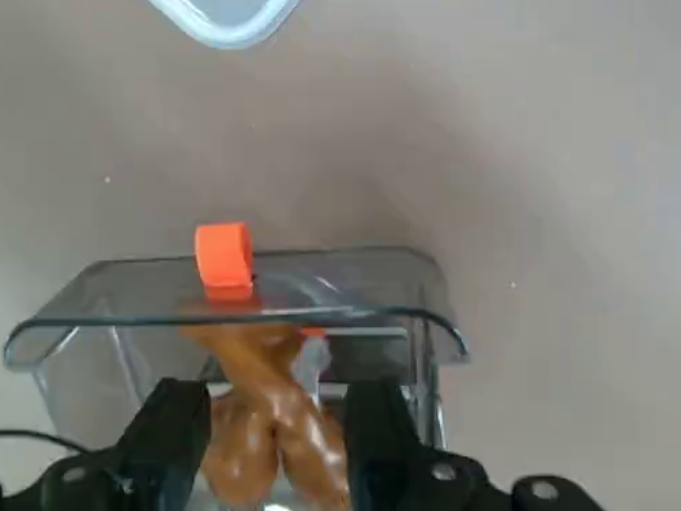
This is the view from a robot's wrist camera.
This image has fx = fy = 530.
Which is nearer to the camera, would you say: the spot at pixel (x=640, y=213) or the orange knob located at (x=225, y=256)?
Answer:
orange knob located at (x=225, y=256)
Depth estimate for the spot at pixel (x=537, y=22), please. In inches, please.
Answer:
8.9
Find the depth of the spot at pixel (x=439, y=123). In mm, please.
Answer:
251
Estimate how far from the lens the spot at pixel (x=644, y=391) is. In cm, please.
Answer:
31.4
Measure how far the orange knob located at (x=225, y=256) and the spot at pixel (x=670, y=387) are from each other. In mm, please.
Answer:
284
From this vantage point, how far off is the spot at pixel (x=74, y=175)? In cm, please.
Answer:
27.9
